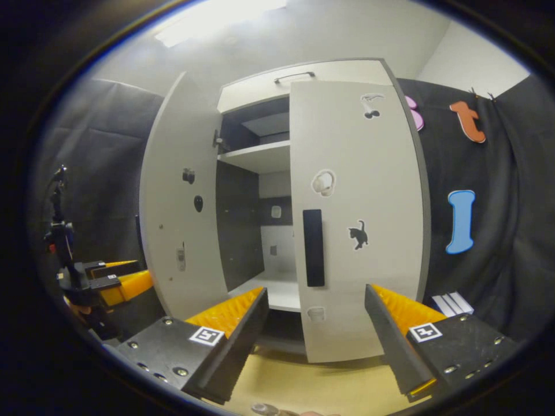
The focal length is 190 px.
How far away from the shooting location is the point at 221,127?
1.657 feet

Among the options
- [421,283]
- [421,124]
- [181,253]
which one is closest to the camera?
[421,283]

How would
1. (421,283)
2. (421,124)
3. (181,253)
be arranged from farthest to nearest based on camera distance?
(421,124) → (181,253) → (421,283)

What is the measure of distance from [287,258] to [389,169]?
542mm

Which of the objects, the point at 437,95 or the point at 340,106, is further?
the point at 437,95

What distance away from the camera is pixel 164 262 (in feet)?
1.01

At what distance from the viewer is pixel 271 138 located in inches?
28.29

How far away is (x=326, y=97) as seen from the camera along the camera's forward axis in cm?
30.1

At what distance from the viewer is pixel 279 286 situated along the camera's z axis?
20.86 inches

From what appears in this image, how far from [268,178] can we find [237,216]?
23.6cm

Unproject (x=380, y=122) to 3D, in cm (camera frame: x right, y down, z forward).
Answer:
(18.7, -19.1, 28.2)

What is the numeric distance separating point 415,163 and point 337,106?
19.4 cm

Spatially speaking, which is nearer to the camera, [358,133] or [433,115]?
[358,133]

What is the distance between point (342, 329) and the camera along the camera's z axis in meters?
0.28

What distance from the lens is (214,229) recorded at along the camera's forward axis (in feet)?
1.56

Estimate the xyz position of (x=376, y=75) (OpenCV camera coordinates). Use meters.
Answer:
(0.232, -0.407, 0.319)

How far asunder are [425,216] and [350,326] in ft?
0.93

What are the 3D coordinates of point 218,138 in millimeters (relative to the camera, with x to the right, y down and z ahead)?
(-177, -222, 489)

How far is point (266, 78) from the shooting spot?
1.452 feet

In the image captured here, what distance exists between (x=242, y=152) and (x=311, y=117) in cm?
24.8

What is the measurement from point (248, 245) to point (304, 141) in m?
0.46

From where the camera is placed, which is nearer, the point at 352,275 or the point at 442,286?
the point at 352,275

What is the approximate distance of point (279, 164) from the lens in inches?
24.39
